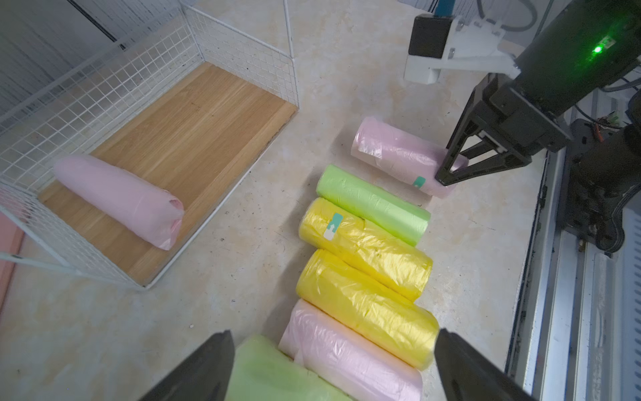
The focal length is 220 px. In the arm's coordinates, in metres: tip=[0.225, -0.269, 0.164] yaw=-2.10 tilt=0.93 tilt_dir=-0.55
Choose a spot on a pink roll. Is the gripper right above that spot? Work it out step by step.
Pink roll: at (141, 205)
Where the gripper would land: (324, 335)
Offset right in the picture ≈ -0.183 m
Offset up in the picture ≈ 0.107 m
Picture right, in the arm's axes = (cos(yaw), sin(yaw)) = (cos(-2.10), sin(-2.10)) = (-0.505, -0.863)
Picture up, in the arm's axes = (-sin(yaw), cos(yaw)) = (0.863, -0.505)
Move = offset right * picture right + offset up * picture up = -0.183 * (-0.505, -0.863) + 0.107 * (0.863, -0.505) = (0.185, 0.104) m
Goal = tip + move = (0.225, -0.269) + (0.185, 0.104) = (0.410, -0.165) m
Distance to move = sqrt(0.185^2 + 0.104^2) = 0.212 m
Lined up (within 0.02 m)? 0.212 >= 0.02, so no
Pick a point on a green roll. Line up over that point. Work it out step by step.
Green roll: at (350, 192)
Where the gripper would land: (324, 335)
Offset right in the picture ≈ 0.027 m
Offset up in the picture ≈ 0.130 m
Picture right, in the arm's axes = (cos(yaw), sin(yaw)) = (cos(-2.10), sin(-2.10)) = (-0.505, -0.863)
Picture up, in the arm's axes = (-sin(yaw), cos(yaw)) = (0.863, -0.505)
Move = offset right * picture right + offset up * picture up = 0.027 * (-0.505, -0.863) + 0.130 * (0.863, -0.505) = (0.099, -0.089) m
Goal = tip + move = (0.225, -0.269) + (0.099, -0.089) = (0.324, -0.358) m
Distance to move = sqrt(0.099^2 + (-0.089)^2) = 0.133 m
Lined up before moving (within 0.02 m)? 0.133 >= 0.02, so no
